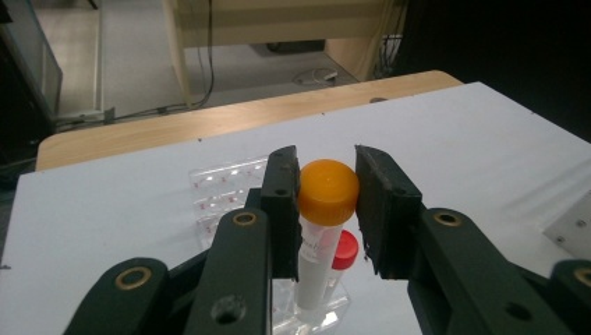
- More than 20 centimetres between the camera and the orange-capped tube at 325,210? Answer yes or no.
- No
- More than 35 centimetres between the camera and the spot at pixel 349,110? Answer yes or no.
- Yes
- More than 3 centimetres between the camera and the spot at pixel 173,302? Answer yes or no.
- Yes
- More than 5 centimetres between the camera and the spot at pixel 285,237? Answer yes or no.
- Yes
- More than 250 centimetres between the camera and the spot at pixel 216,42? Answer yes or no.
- No
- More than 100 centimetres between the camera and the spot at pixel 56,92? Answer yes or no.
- Yes
